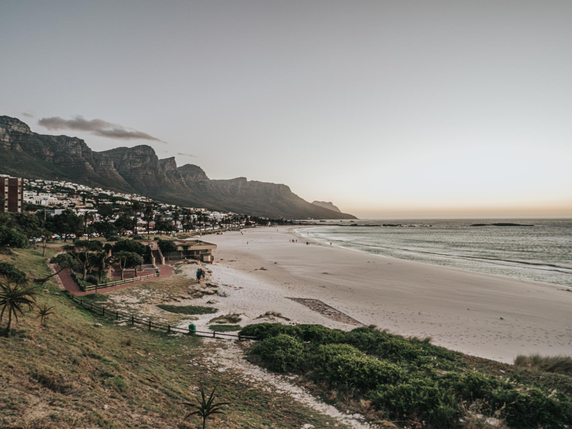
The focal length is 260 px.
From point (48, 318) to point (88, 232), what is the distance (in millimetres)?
61501

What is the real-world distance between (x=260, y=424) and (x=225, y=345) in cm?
673

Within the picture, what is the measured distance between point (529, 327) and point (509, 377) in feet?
42.7

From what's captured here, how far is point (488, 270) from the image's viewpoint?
138 ft

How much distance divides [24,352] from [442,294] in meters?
32.8

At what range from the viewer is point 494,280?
35.5 meters

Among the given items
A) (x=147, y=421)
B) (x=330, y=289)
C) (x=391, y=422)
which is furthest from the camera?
(x=330, y=289)

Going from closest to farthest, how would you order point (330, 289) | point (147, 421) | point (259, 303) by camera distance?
point (147, 421)
point (259, 303)
point (330, 289)

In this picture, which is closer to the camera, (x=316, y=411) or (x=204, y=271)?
(x=316, y=411)

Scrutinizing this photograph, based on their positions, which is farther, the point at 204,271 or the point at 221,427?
the point at 204,271

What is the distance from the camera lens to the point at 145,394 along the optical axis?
8.19 m

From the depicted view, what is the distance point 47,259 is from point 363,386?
36.9 meters

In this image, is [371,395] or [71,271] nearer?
[371,395]

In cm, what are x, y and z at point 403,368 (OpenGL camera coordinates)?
(511, -680, -1185)

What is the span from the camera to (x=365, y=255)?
57775 mm

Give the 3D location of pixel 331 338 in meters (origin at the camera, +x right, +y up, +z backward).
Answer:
(2.47, -6.85, -14.59)

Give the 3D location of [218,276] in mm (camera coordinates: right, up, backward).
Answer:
(-8765, -8058, -33504)

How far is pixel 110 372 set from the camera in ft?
28.6

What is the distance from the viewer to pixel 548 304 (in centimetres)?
2610

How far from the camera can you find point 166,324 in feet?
55.2

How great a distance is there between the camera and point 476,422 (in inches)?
345

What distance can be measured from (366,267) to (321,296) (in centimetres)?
1885

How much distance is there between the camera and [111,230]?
63.5m
